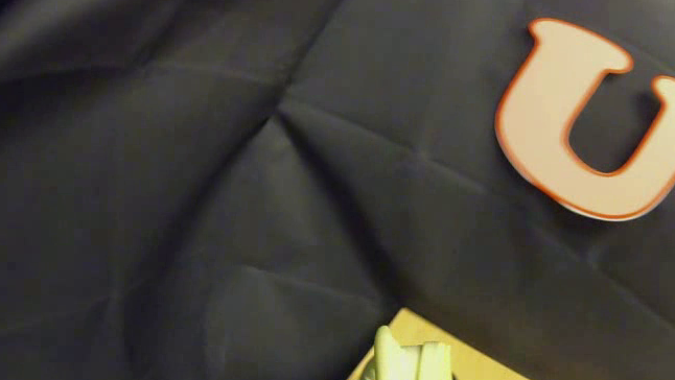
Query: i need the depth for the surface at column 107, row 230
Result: That's 41.6 centimeters.
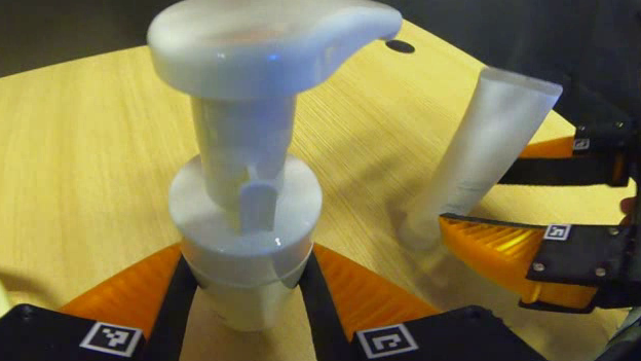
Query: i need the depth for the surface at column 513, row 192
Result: That's 33.4 centimeters.
